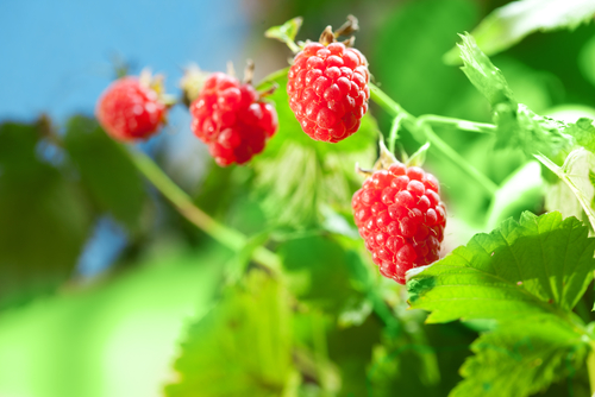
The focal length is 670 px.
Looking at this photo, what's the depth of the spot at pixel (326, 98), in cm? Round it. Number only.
12

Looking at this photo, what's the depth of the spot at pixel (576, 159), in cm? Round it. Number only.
12

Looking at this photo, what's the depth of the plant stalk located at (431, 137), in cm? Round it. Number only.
15

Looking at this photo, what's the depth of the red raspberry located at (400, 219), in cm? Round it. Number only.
12

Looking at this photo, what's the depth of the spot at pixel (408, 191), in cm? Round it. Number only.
12

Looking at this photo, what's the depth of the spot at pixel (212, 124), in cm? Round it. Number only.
14

